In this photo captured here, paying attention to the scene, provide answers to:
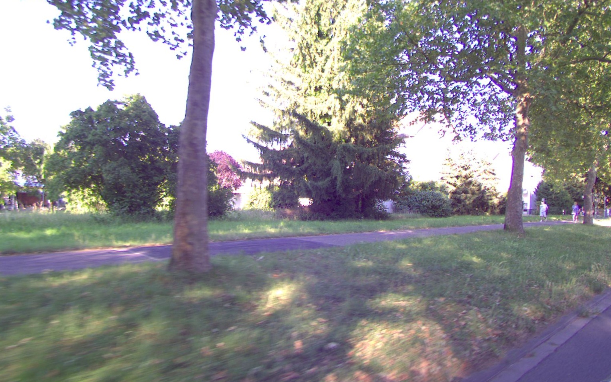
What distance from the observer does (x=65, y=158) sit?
2106 centimetres

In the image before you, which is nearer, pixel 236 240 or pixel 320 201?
pixel 236 240

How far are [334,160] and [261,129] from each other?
5880mm

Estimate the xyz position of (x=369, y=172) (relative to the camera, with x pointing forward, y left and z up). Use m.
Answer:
(27.25, -4.22, 1.18)

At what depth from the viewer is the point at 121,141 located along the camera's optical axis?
977 inches

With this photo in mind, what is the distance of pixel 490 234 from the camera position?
597 inches

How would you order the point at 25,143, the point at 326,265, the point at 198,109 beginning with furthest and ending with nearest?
the point at 25,143 > the point at 326,265 > the point at 198,109

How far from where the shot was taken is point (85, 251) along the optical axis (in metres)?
8.51

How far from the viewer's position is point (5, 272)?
217 inches

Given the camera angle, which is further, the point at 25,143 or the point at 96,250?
the point at 25,143

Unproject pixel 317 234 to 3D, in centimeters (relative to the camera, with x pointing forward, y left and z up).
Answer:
(1471, -42, -153)

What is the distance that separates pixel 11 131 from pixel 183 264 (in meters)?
44.4

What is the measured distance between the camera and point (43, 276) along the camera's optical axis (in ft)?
17.7

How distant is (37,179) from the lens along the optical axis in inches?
1627

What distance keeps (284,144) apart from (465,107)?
14.1 meters

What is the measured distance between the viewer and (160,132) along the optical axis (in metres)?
24.4

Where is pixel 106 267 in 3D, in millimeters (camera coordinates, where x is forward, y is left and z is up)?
(6007, 3146, -1161)

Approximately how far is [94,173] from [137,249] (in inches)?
594

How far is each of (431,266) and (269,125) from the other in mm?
23383

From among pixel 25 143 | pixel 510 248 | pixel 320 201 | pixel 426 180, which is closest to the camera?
pixel 510 248

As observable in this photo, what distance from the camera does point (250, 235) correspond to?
12739 millimetres

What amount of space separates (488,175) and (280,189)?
121 ft

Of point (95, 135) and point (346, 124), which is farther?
point (346, 124)
